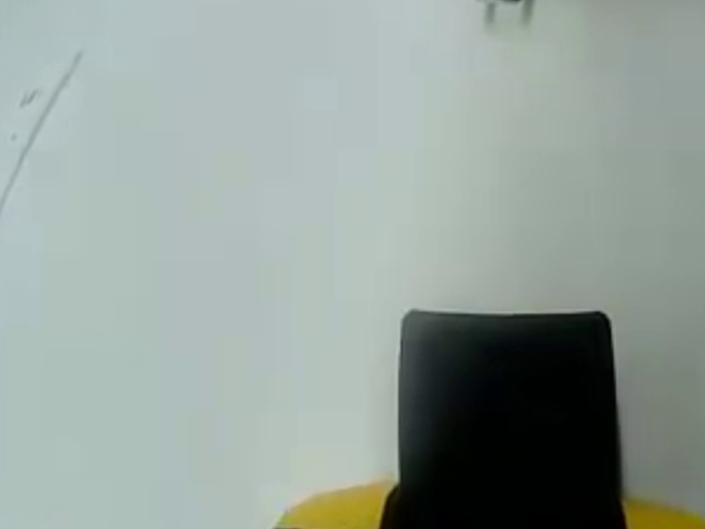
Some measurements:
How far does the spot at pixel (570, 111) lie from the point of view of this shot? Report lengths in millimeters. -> 169 millimeters
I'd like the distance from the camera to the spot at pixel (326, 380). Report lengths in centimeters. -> 14.6 centimeters
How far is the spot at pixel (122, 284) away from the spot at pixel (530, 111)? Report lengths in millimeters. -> 170 millimeters
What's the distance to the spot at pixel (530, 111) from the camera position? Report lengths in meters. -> 0.173 meters
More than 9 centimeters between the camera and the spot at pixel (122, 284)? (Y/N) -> Y
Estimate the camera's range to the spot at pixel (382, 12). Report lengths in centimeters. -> 21.8 centimeters
